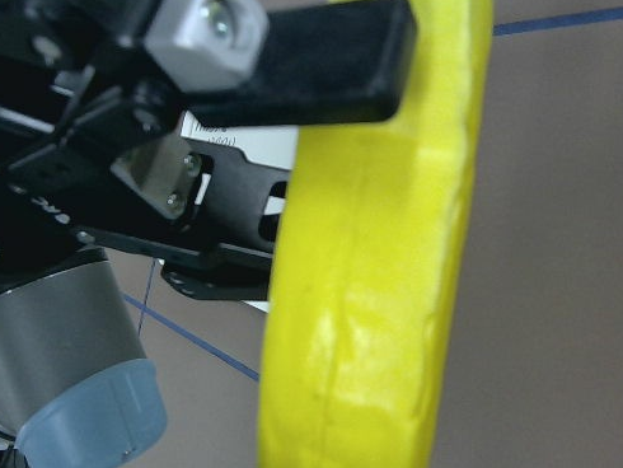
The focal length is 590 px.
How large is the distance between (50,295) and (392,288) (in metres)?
0.250

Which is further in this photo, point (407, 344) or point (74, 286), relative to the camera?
point (74, 286)

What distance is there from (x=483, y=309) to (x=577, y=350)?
82 mm

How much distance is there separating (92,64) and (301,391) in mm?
85

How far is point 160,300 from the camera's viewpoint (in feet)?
3.048

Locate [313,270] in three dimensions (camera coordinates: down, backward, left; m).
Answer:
(0.008, -0.127, 0.000)

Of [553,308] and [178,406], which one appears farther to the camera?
[178,406]

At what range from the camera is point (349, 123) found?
0.118 m

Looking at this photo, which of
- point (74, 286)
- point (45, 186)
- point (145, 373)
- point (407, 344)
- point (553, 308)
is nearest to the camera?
point (407, 344)

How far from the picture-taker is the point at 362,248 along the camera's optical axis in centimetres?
12.3

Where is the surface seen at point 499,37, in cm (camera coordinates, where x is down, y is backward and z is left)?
(-17.4, -52.5, -16.6)

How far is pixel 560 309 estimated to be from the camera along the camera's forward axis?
1.469 feet

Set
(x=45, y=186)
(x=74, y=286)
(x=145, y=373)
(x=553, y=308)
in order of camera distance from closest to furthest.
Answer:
(x=45, y=186), (x=74, y=286), (x=145, y=373), (x=553, y=308)

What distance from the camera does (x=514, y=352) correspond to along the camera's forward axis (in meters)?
0.470

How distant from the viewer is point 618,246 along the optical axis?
0.423 metres

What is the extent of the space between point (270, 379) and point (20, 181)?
0.370ft

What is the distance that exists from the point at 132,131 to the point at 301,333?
0.065 m

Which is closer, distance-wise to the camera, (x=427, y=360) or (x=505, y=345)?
(x=427, y=360)

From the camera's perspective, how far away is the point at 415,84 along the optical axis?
12.2 centimetres

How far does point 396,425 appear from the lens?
0.120m

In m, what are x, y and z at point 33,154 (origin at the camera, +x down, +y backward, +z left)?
(-0.023, -0.167, 0.081)

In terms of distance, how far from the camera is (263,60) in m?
0.122

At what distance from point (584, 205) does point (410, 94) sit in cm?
37.1
